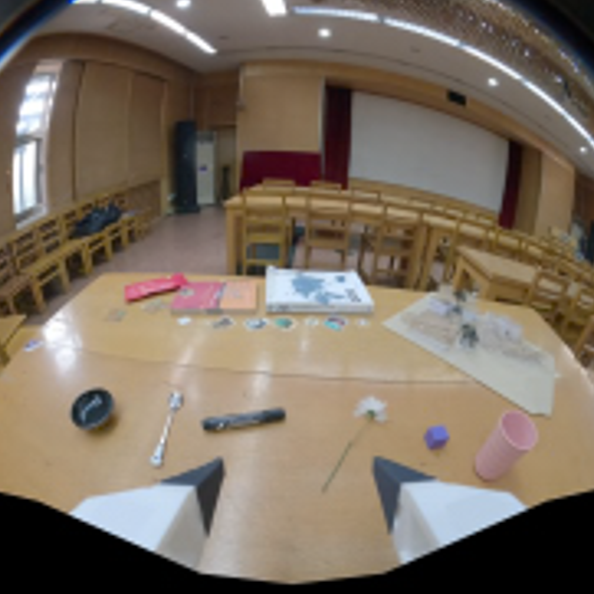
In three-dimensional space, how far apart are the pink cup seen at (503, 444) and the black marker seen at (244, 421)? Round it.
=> roughly 40cm
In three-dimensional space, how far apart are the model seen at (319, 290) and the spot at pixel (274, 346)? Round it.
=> roughly 25cm
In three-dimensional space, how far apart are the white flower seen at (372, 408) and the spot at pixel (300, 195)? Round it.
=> roughly 240cm
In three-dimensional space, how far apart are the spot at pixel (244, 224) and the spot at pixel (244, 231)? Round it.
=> roughly 6cm
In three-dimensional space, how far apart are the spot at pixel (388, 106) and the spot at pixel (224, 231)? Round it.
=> roughly 503cm
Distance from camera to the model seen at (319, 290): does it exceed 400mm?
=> yes
